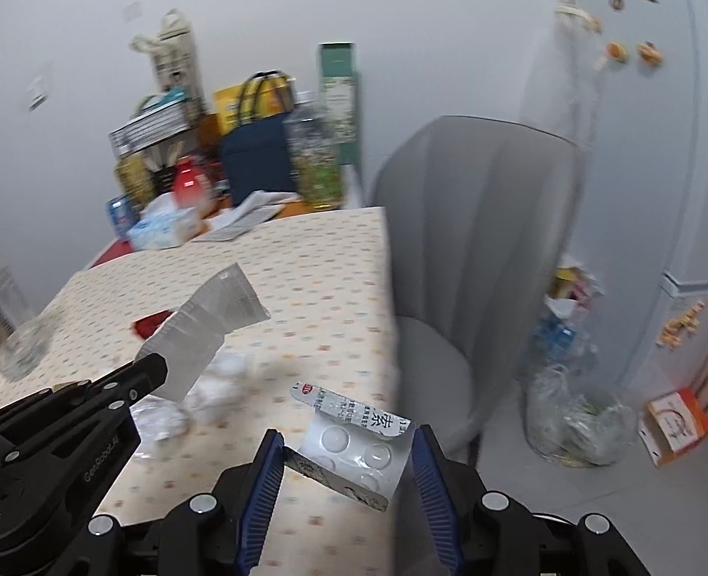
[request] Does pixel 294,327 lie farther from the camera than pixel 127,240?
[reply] nope
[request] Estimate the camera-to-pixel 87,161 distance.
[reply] 37.0 inches
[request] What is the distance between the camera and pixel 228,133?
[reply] 27.2 inches
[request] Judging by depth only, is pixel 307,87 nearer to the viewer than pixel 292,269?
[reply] nope
